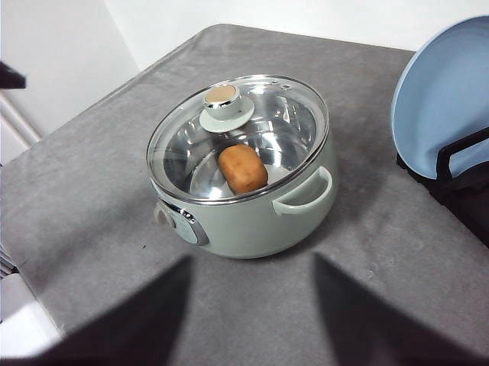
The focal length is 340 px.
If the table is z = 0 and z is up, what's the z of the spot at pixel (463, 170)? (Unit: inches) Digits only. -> 0.8
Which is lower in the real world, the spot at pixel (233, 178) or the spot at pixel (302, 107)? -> spot at pixel (233, 178)
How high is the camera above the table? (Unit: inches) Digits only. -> 15.9
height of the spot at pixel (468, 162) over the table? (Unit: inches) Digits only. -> 0.9
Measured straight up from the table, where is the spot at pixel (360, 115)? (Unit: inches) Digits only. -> 0.0
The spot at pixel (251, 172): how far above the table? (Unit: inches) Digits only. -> 3.6
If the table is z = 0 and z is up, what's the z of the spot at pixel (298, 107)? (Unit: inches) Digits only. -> 4.9
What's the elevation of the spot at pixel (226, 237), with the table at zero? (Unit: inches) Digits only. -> 3.1
